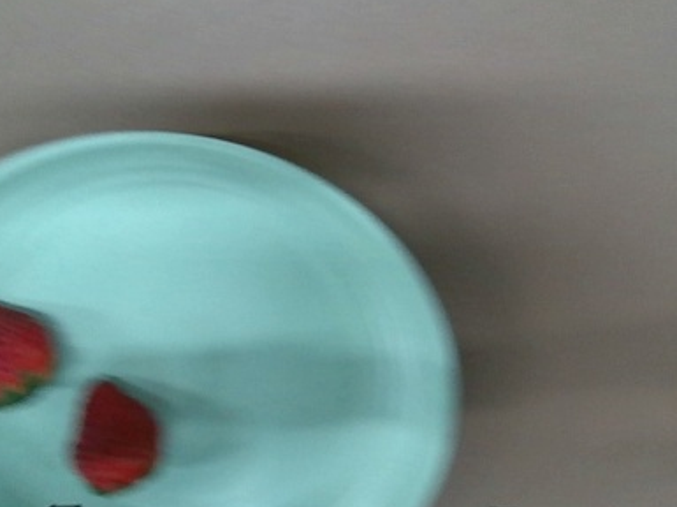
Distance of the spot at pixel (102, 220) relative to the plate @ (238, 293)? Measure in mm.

approx 52 mm

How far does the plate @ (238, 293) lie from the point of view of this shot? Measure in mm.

I'd say 242 mm.

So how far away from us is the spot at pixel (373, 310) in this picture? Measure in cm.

The spot at pixel (373, 310) sits about 24.4 cm away.

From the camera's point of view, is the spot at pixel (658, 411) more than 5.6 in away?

yes

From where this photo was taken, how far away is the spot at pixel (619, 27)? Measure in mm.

About 232 mm from the camera.

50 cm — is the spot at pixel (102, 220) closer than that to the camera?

yes

